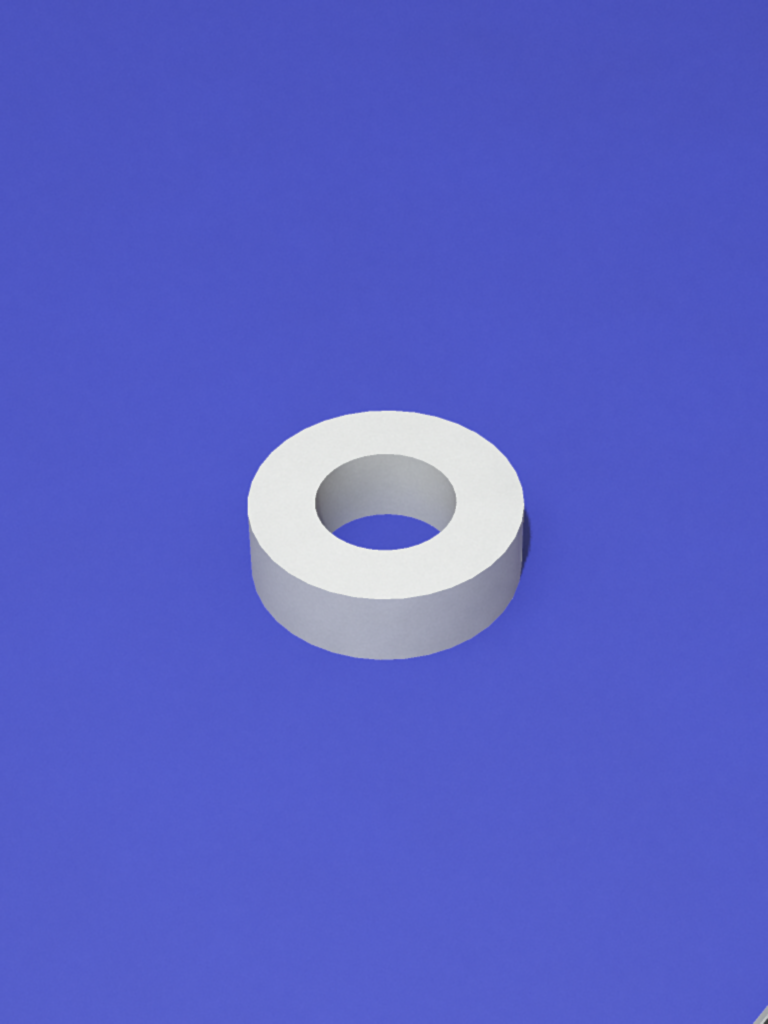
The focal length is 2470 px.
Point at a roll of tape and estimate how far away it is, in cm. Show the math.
Position in the image: (387, 585)
Opposite edges: (249, 535), (522, 535)
Apparent size = 522 - 249 = 273 px
True size ≈ 6.1 cm
Distance from the camera = focal length · true size / apparent size = 2470 · 6.1 / 273 = 55.2 cm
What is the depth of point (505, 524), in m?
0.550
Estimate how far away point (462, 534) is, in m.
0.548
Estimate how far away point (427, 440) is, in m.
0.571
